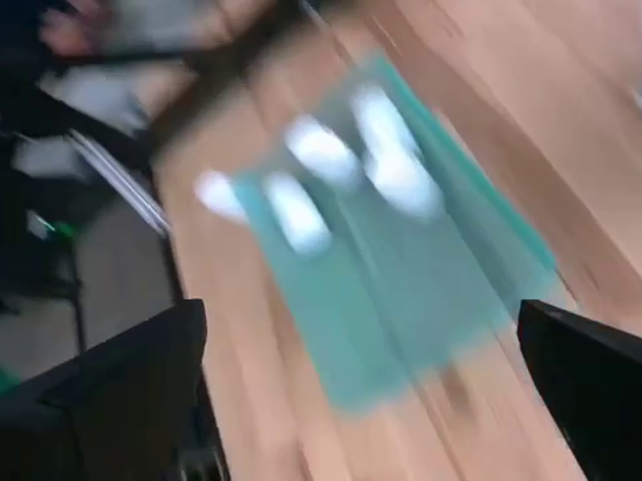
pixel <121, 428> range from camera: 7.1cm.
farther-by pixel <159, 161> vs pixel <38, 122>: 12.9cm.
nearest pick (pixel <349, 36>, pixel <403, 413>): Pixel <403, 413>.
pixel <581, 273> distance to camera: 31.0cm.
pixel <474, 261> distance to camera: 35.5cm.
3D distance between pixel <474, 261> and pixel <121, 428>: 32.5cm.
